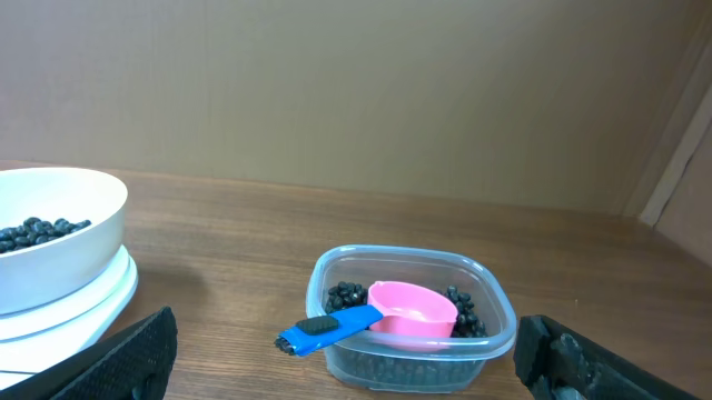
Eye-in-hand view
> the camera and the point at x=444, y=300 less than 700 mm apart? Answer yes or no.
Yes
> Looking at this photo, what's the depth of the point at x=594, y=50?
Its depth is about 541 mm.
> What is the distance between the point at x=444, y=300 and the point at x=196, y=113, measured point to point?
About 489 mm apart.
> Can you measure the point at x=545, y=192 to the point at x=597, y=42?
Straight line: 250 mm.
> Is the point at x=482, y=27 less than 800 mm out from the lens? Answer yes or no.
Yes
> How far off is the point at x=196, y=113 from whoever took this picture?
Somewhere near 587 mm.
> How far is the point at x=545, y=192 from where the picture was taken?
The point at x=545, y=192 sits about 645 mm away.
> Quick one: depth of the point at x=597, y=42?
The depth is 537 mm.
